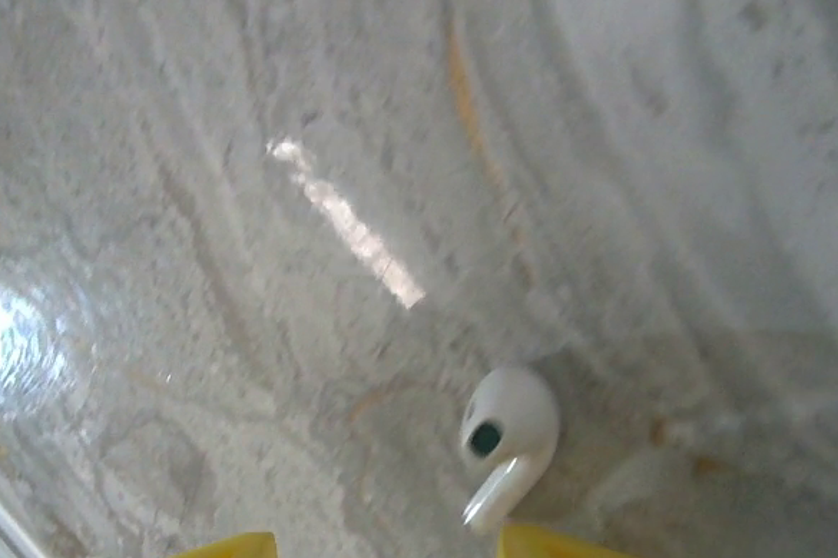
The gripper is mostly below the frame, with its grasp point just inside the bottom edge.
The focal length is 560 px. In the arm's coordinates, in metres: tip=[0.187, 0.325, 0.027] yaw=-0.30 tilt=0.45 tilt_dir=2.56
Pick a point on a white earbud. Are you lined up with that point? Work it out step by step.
White earbud: pixel (507, 437)
Going straight down, the gripper lands at: (419, 508)
Gap right in the picture: about 0.017 m
Gap up in the picture: about 0.022 m
Picture right, in the arm's axes = (cos(yaw), sin(yaw)) = (cos(-0.30), sin(-0.30)) = (0.955, -0.296)
Picture up, in the arm's axes = (-sin(yaw), cos(yaw)) = (0.296, 0.955)
Move = gap right * picture right + gap up * picture up = 0.017 * (0.955, -0.296) + 0.022 * (0.296, 0.955) = (0.023, 0.016) m
Target = tip + move = (0.187, 0.325) + (0.023, 0.016) = (0.210, 0.341) m
Distance to move = sqrt(0.023^2 + 0.016^2) = 0.028 m
Lined up (within 0.02 m)? 0.028 >= 0.02, so no
